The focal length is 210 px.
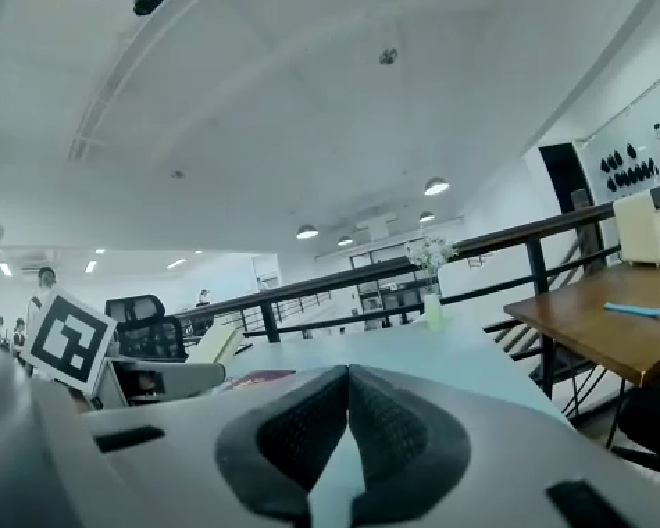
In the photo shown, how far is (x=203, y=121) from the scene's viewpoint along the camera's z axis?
222.5 cm

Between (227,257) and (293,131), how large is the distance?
4.10 metres

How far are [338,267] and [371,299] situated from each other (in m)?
1.86

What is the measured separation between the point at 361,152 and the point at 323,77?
1763mm

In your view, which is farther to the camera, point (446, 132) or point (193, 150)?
point (446, 132)

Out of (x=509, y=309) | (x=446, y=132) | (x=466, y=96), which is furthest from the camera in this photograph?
(x=446, y=132)

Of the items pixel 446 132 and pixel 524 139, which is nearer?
pixel 524 139

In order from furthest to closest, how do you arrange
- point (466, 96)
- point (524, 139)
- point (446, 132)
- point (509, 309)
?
point (446, 132), point (466, 96), point (524, 139), point (509, 309)

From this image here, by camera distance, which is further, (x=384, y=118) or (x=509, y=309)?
(x=384, y=118)

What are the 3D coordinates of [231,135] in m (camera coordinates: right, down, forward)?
(-1.453, -1.849, 2.638)

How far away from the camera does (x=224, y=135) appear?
2.59 meters

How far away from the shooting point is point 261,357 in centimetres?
81.8

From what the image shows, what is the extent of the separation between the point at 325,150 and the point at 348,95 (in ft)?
3.79

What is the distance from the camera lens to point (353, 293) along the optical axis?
8050mm

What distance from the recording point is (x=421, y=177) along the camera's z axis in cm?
468.1

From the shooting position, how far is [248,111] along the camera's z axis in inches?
93.42

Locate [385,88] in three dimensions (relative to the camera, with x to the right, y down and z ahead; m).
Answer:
(0.768, -2.575, 2.460)

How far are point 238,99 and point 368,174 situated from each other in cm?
310.6

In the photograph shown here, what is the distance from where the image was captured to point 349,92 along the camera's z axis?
248.2 centimetres

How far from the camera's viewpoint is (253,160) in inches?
130.62

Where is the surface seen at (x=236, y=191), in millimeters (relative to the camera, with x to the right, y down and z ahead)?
(-1782, -1379, 3736)

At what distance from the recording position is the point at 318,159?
3.76 m

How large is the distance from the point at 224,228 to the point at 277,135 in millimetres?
2158
